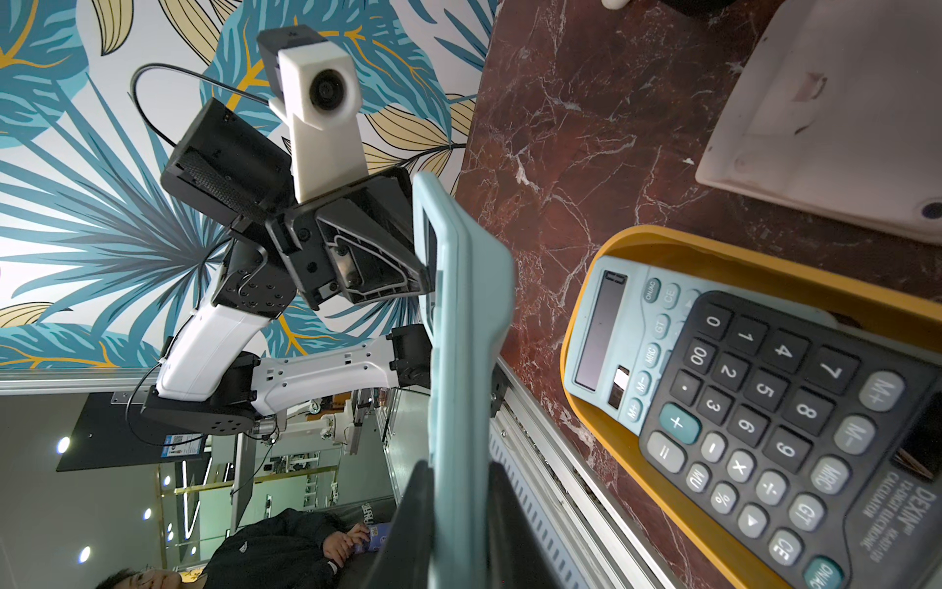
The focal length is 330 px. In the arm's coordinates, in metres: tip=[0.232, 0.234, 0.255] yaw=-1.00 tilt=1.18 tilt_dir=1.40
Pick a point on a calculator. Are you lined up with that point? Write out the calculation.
Calculator: pixel (793, 428)
Spot straight below the gripper: (753, 427)
Error right in the picture ≈ 0.016 m
Error up in the picture ≈ 0.002 m
Picture right, in the arm's axes = (cos(yaw), sin(yaw)) = (cos(-1.00), sin(-1.00)) = (0.540, -0.841)
Picture up, in the arm's axes = (-sin(yaw), cos(yaw)) = (0.841, 0.540)
Move = error right · picture right + error up · picture up = 0.016 · (0.540, -0.841) + 0.002 · (0.841, 0.540) = (0.010, -0.012) m
Goal = tip + move = (0.232, 0.234) + (0.010, -0.012) = (0.242, 0.222) m
Distance to move = √(0.010² + (-0.012)²) = 0.016 m
Lined up (within 0.02 m)? 0.016 < 0.02, so yes
